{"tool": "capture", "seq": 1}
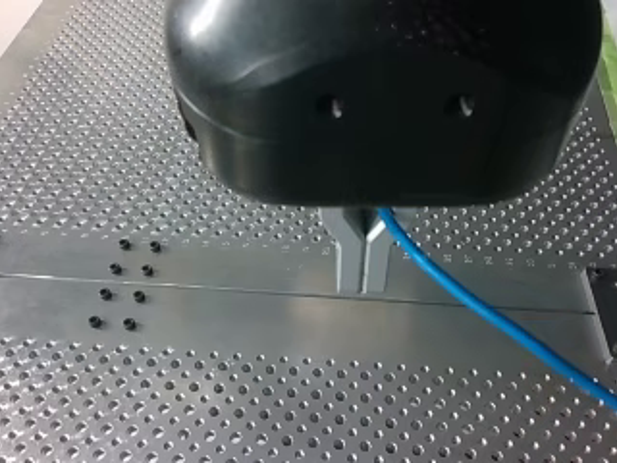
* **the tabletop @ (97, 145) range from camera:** 68.2 centimeters
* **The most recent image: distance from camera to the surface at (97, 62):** 79.3 centimeters
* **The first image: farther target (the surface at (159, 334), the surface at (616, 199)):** the surface at (616, 199)
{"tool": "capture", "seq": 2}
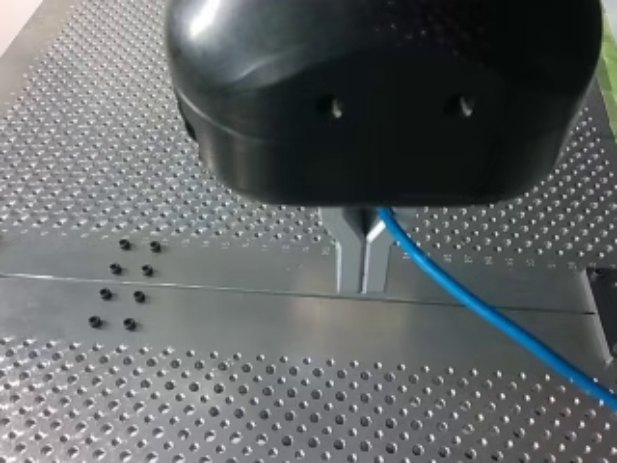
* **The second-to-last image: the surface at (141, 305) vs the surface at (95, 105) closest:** the surface at (141, 305)
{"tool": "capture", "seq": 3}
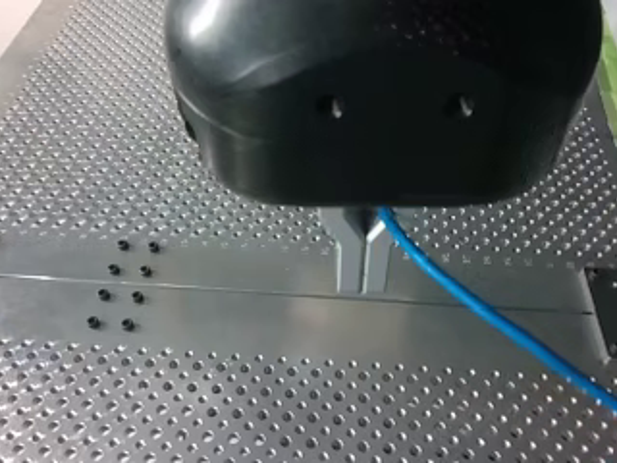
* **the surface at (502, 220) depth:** 60.6 centimeters
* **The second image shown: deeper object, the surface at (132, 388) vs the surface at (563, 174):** the surface at (563, 174)
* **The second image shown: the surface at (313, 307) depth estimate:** 53.1 centimeters
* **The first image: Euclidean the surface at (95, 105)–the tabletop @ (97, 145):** 7.9 centimeters
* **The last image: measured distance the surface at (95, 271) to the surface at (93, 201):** 9.6 centimeters
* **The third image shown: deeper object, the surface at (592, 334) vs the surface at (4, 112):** the surface at (4, 112)
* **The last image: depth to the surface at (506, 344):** 50.9 centimeters
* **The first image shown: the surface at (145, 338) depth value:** 50.9 centimeters
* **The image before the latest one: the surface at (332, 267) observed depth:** 56.3 centimeters
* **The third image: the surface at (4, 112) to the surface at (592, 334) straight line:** 69.3 centimeters
